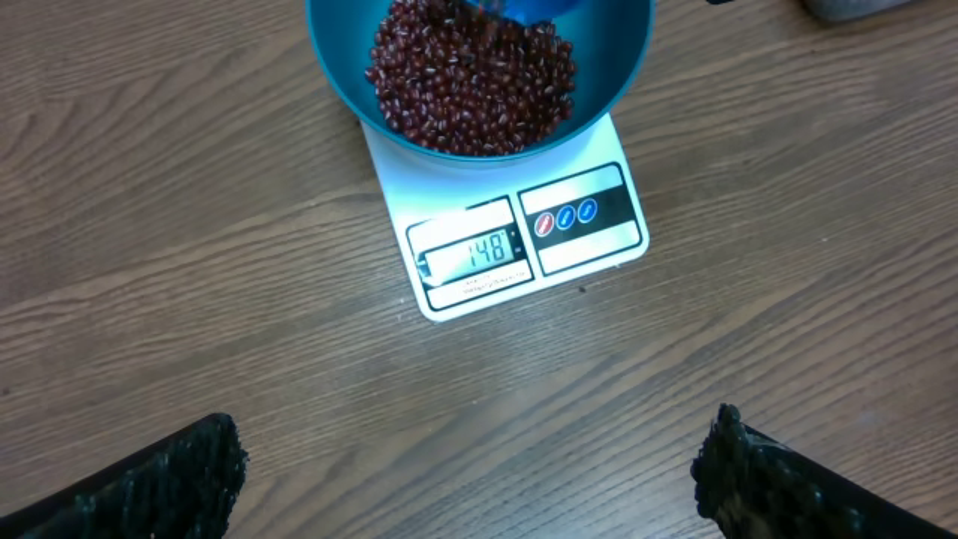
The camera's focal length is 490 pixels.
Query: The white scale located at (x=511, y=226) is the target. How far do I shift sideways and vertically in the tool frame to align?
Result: 1.9 centimetres to the right / 3.6 centimetres down
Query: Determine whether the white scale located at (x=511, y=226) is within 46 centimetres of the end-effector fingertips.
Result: Yes
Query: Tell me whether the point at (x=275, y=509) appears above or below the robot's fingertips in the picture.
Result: Below
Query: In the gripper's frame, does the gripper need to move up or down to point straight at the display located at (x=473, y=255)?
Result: Down
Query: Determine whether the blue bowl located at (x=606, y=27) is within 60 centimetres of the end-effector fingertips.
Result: Yes
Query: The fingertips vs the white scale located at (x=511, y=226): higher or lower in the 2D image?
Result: Lower
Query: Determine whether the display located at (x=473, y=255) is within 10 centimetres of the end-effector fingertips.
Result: No
